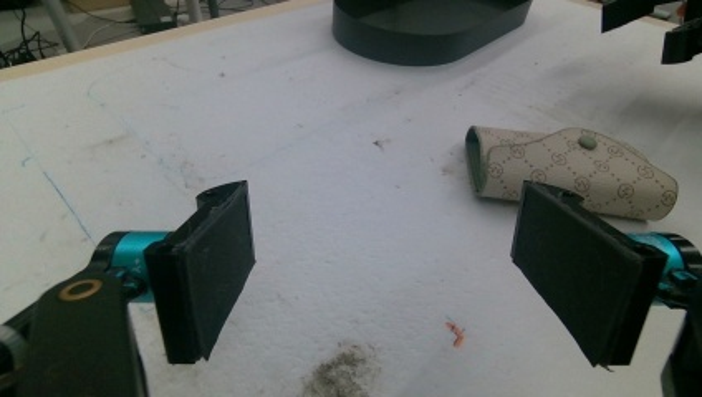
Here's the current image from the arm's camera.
**Question:** So how far is pixel (406, 191) from the pouch at (570, 169)?
[A] 9.3 centimeters
[B] 4.3 centimeters
**Answer:** A

**Question:** depth from camera for the pouch at (570, 169)
[A] 33.9 centimeters
[B] 20.2 centimeters
**Answer:** B

**Question:** Is pixel (416, 159) less than 50 centimeters away from where the picture was taken?
[A] No
[B] Yes
**Answer:** B

**Question:** How far from the camera would you say pixel (540, 181) is?
[A] 20.2 centimeters
[B] 43.6 centimeters
[C] 4.3 centimeters
[D] 9.4 centimeters
**Answer:** A

